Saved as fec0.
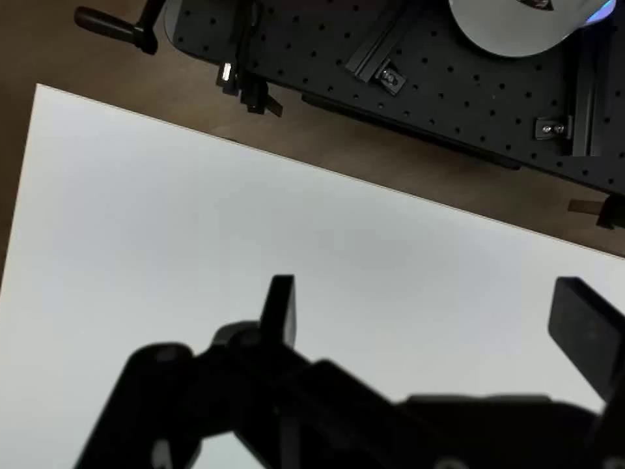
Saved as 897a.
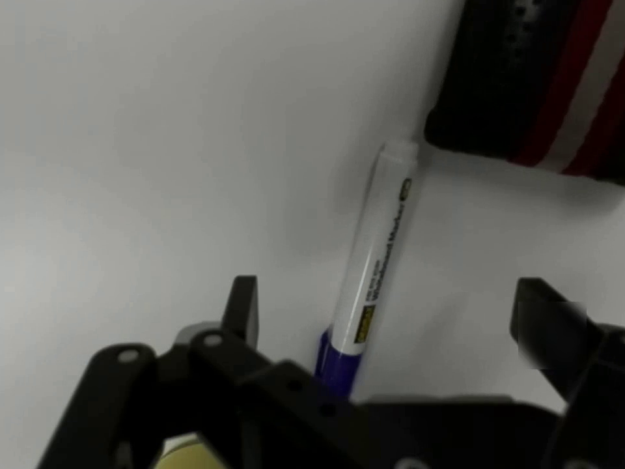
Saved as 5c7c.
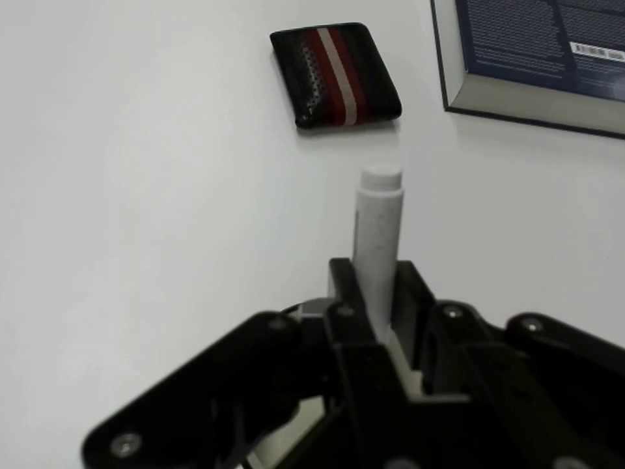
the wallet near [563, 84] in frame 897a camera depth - 155 millimeters.
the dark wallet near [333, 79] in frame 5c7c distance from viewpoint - 392 millimeters.
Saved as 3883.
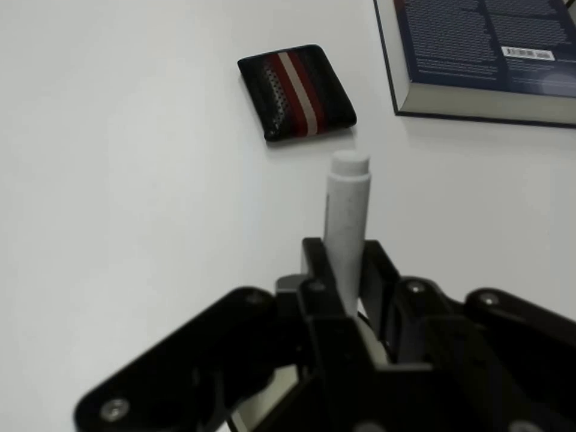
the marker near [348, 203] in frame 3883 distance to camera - 154 millimeters.
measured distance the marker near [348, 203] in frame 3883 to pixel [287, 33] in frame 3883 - 398 millimeters.
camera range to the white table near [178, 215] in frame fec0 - 623 millimeters.
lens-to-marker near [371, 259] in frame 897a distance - 196 millimeters.
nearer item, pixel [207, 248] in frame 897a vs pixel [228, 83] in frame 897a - Pixel [228, 83] in frame 897a.
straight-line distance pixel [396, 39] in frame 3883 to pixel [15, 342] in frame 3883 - 439 millimeters.
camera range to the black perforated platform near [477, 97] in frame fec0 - 524 millimeters.
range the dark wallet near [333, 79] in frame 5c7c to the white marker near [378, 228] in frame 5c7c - 268 millimeters.
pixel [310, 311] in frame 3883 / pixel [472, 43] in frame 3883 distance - 443 millimeters.
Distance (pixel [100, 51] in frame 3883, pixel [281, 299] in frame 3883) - 412 millimeters.
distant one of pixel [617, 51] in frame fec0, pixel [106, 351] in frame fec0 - Pixel [106, 351] in frame fec0.
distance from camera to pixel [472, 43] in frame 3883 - 465 millimeters.
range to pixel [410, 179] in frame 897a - 183 millimeters.
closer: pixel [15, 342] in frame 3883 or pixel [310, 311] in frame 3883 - Pixel [310, 311] in frame 3883.
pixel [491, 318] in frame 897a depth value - 222 millimeters.
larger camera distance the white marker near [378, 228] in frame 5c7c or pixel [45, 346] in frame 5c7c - Pixel [45, 346] in frame 5c7c.
